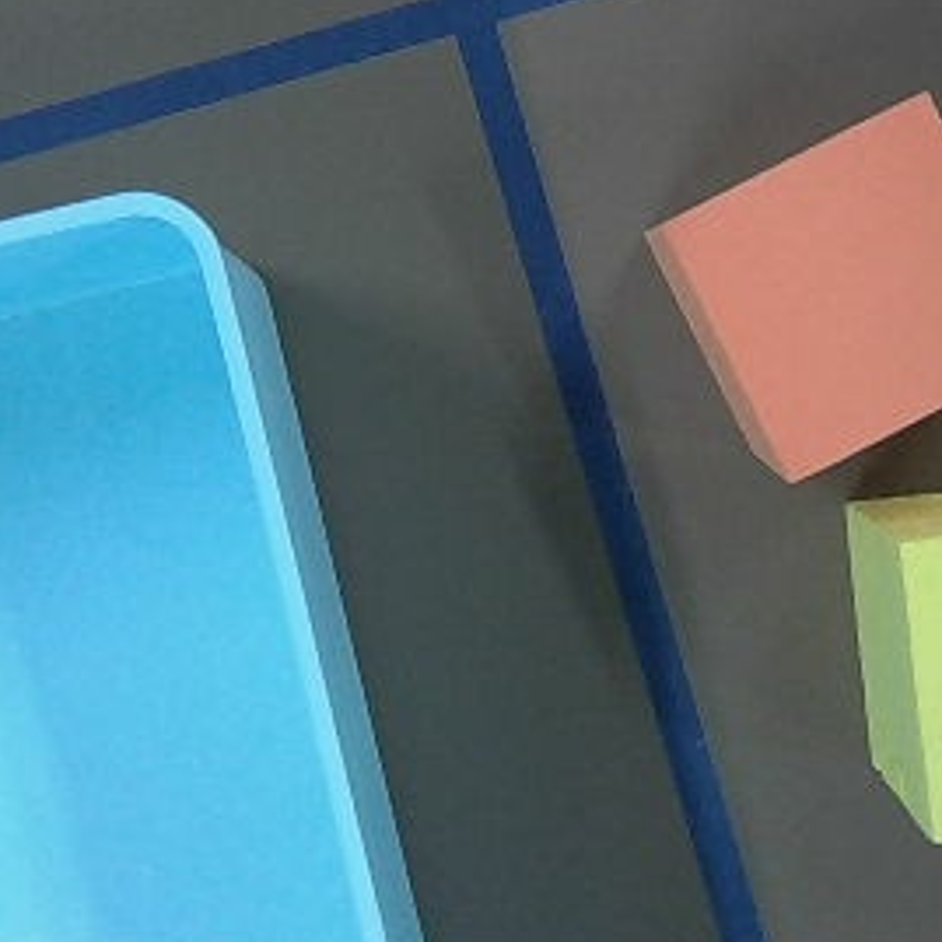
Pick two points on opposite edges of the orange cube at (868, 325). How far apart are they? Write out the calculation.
True size: about 6.1 cm
Edges: (785, 163), (918, 421)
Apparent size = sqrt((918 - 785)^2 + (421 - 163)^2) = 290 px
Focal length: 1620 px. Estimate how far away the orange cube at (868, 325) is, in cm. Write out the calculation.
Distance = focal length * true size / apparent size = 1620 * 6.1 / 290 = 34.1 cm
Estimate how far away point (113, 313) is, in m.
0.389
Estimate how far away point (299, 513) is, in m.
0.329
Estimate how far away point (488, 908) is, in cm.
39.5
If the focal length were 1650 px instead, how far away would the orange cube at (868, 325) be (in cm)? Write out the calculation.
Distance = focal length * true size / apparent size = 1650 * 6.1 / 290 = 34.7 cm
